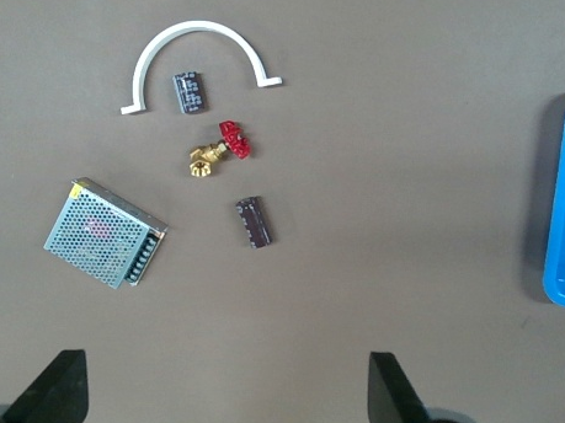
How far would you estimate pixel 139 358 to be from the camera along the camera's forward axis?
66.8cm

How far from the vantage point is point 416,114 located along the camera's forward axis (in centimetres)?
59.1

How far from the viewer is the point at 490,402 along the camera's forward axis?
668 mm

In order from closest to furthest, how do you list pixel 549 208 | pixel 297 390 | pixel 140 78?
1. pixel 140 78
2. pixel 549 208
3. pixel 297 390

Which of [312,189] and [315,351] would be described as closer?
[312,189]

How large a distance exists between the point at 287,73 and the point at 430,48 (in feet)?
0.57

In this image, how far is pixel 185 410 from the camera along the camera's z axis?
68.3 centimetres

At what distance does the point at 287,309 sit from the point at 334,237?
11.7cm

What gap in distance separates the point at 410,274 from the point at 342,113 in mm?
227

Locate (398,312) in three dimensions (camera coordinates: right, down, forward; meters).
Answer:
(0.153, 0.134, 0.645)

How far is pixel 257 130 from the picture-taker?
59.8 cm

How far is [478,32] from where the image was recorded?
56.9cm

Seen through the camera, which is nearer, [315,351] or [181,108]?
[181,108]

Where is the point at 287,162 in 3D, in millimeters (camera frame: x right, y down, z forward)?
(6, -62, 606)

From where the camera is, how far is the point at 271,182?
0.61m

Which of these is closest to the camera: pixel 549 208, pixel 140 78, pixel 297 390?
pixel 140 78

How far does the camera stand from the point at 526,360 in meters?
0.66

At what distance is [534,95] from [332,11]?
0.26 m

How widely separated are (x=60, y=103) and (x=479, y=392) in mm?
677

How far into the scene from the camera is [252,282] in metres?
0.64

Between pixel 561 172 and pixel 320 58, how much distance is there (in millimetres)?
313

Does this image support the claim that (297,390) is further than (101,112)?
Yes

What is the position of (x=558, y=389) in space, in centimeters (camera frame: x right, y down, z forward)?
(36.9, 23.8, 66.2)
